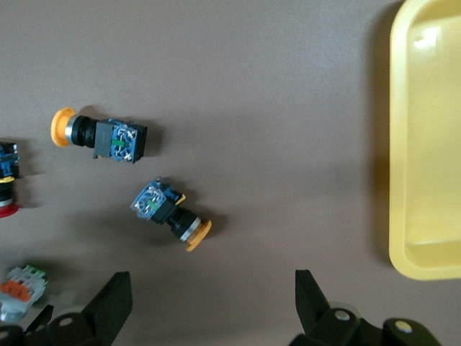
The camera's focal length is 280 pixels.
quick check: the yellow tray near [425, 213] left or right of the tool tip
right
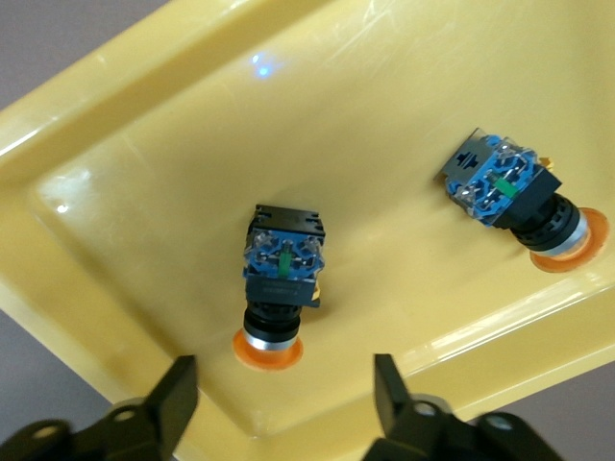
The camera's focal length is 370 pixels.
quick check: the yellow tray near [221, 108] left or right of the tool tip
left
